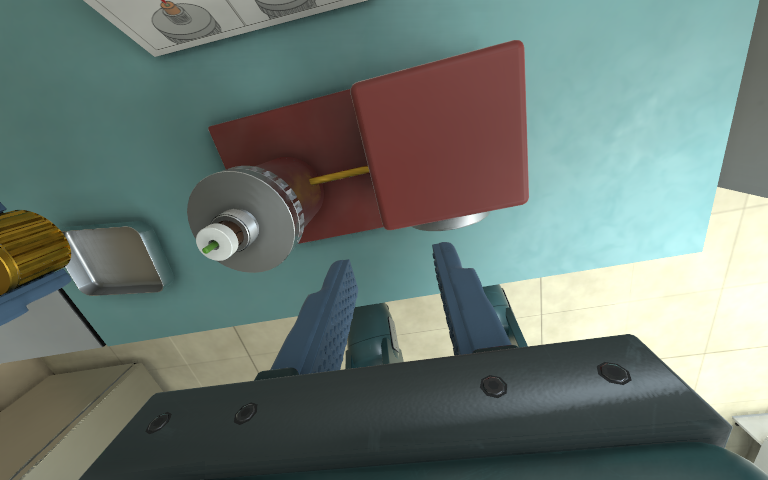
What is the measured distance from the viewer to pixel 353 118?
1.024ft

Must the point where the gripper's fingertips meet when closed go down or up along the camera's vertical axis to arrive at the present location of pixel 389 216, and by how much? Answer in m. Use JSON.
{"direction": "up", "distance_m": 0.033}

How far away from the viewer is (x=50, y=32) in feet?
0.998

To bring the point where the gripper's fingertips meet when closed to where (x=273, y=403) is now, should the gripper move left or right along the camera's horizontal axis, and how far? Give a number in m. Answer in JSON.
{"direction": "left", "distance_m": 0.029}

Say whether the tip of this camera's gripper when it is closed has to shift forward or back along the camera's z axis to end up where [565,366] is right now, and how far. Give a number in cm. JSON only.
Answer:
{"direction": "back", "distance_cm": 9.8}

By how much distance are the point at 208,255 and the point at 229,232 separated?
24mm

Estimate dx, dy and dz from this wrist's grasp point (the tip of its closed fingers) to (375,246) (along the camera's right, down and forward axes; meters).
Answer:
(-0.017, -0.006, 0.234)

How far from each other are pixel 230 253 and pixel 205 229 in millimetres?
23

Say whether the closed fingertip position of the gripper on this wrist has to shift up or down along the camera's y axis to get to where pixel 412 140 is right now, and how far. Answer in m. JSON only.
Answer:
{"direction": "up", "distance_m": 0.085}

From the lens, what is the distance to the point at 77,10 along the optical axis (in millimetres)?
295

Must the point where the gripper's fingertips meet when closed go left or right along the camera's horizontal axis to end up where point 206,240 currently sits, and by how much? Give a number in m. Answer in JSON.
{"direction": "left", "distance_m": 0.130}

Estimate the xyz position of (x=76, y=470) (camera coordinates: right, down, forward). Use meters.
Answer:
(-1.379, 1.034, 1.285)

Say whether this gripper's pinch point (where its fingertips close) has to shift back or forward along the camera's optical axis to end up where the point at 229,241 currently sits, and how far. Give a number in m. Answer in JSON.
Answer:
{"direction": "forward", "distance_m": 0.050}

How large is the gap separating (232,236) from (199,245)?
0.079 ft

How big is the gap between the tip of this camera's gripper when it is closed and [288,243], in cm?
12.5

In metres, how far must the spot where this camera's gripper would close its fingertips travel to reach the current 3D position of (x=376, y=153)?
0.095

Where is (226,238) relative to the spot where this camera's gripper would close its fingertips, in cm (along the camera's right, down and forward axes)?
(-11.6, -1.6, 4.9)

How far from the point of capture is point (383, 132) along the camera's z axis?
20.1 centimetres

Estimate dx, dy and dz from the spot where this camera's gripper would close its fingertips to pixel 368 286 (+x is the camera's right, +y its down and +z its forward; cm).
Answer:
(-2.7, 5.2, 26.0)

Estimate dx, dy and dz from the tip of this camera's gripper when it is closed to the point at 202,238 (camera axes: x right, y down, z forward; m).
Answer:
(-0.133, -0.016, 0.050)
